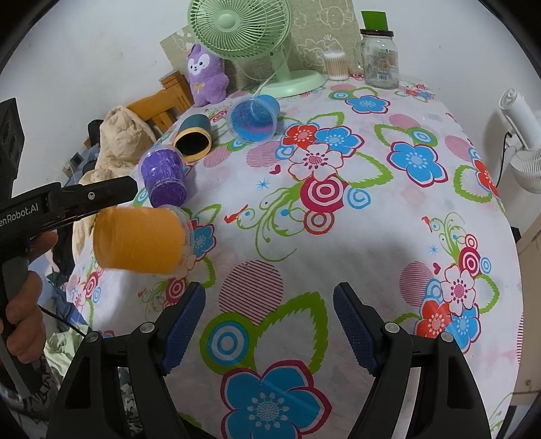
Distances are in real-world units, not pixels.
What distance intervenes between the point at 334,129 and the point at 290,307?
25.2 centimetres

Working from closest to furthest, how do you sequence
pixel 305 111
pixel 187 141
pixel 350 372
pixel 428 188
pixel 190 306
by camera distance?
pixel 190 306
pixel 350 372
pixel 428 188
pixel 305 111
pixel 187 141

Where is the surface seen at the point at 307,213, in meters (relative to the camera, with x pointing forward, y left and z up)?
(0.202, -0.038, 0.017)

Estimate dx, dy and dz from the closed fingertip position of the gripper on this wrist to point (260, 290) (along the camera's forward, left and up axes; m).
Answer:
(0.044, 0.008, -0.014)

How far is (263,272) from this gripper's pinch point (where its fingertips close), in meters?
0.053

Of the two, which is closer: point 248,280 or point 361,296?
point 361,296

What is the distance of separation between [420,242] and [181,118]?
0.675 metres

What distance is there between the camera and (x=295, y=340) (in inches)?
5.57

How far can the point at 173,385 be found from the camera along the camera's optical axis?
0.140 metres

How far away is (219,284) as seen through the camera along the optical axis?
18.8 cm

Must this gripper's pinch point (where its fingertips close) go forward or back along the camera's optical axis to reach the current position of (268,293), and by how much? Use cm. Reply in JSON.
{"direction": "forward", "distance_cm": 4.0}

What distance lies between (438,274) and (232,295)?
0.182 m

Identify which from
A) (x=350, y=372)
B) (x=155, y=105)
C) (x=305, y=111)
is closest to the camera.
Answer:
(x=350, y=372)

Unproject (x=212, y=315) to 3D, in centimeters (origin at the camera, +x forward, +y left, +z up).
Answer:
(17.2, 5.1, -7.6)

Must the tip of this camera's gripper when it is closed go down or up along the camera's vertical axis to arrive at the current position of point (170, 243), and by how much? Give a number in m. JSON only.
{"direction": "up", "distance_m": 0.026}

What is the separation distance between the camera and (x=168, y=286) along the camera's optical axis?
0.671 ft

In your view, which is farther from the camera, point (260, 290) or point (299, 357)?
point (260, 290)

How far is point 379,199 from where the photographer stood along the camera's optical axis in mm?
185

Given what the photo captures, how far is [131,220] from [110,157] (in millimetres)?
781

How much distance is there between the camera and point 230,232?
218mm

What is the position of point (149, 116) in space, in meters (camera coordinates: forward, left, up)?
(0.663, 0.495, 0.477)

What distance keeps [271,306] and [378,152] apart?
0.216 m

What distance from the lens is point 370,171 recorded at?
0.681ft

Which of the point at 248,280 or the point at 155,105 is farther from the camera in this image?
the point at 155,105

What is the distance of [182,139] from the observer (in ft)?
1.107

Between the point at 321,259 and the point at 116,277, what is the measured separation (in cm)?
28.0

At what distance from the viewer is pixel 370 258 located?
15.8cm
